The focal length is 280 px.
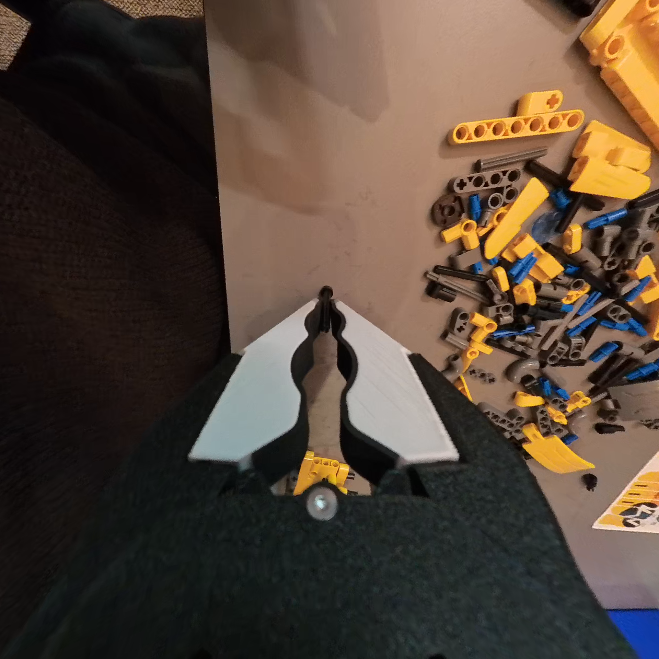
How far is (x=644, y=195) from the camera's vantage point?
138 millimetres

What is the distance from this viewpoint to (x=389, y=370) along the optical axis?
0.089 meters

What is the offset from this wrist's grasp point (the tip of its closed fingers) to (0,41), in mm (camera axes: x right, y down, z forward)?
(-828, -711, 542)

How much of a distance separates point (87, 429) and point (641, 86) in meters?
0.302

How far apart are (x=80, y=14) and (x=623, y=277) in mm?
433

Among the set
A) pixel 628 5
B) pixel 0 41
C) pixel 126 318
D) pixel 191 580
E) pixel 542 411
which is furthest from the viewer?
pixel 0 41

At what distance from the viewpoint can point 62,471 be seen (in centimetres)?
13.5

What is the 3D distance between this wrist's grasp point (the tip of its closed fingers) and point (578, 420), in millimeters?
202

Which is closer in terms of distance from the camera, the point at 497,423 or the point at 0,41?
the point at 497,423

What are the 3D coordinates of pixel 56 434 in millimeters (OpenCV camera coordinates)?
(-132, 51, 133)

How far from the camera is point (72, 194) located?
0.148 meters

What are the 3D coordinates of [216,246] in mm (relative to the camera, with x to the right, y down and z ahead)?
(-87, -63, 212)

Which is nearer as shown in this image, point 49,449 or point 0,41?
point 49,449

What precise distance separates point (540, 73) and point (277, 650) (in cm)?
20.1

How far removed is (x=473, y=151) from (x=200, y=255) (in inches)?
7.23

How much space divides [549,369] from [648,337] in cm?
6.2

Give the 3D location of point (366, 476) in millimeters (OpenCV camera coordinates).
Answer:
(10, 40, 76)

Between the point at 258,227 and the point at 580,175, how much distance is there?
0.157 m

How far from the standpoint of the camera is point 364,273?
0.162m

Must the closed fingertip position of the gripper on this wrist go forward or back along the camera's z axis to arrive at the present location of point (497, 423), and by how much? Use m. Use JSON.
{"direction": "forward", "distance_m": 0.049}

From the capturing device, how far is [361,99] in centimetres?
12.6

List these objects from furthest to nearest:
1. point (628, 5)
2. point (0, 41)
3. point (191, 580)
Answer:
point (0, 41)
point (628, 5)
point (191, 580)

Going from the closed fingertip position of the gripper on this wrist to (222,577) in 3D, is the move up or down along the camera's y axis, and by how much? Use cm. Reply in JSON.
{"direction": "down", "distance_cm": 5.3}

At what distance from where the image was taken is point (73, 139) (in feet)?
0.551

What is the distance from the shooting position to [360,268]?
161 mm

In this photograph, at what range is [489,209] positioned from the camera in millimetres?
138

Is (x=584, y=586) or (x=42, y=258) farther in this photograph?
(x=42, y=258)
